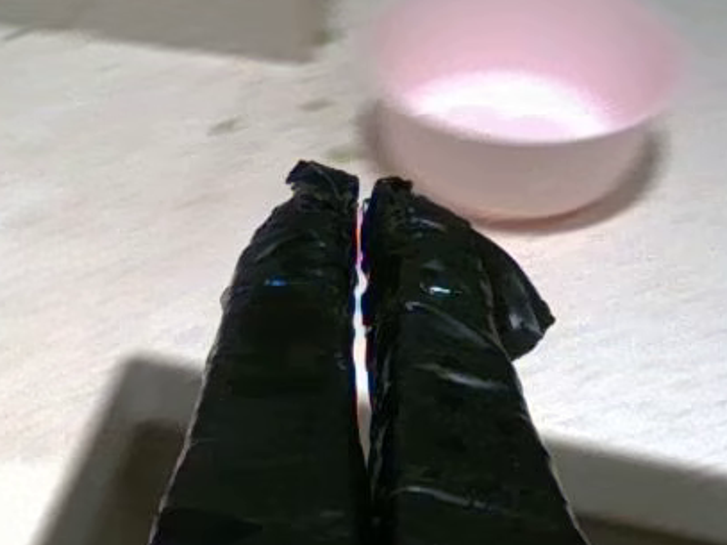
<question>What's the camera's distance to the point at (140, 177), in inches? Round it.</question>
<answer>18 in.</answer>
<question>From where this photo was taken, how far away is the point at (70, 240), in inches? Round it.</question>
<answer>17 in.</answer>
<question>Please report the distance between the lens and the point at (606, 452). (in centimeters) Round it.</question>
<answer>38 cm.</answer>
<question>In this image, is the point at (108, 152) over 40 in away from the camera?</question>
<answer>No.</answer>
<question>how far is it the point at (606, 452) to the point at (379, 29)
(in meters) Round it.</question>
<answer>0.19 m.</answer>
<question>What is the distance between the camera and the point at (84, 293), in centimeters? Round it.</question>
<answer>41 cm.</answer>
